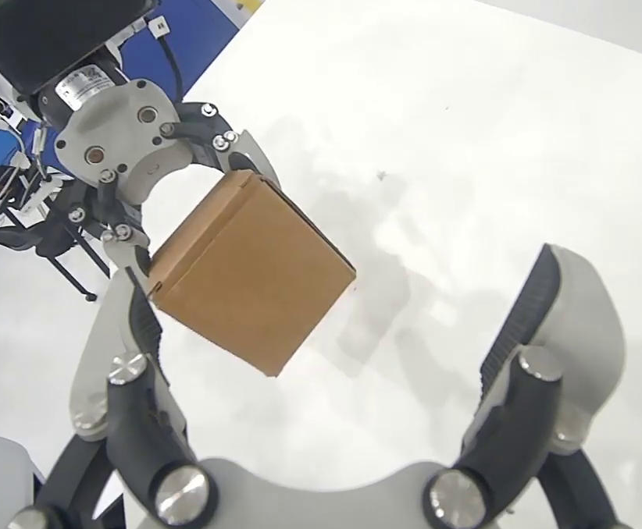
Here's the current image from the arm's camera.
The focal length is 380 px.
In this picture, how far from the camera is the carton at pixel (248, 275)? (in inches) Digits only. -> 7.6
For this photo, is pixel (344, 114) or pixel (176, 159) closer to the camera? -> pixel (176, 159)
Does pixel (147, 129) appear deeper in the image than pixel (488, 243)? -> No.
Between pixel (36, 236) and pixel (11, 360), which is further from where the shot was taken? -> pixel (11, 360)
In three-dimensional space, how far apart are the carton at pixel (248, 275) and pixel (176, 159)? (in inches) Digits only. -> 3.8
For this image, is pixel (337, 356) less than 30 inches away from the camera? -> Yes.
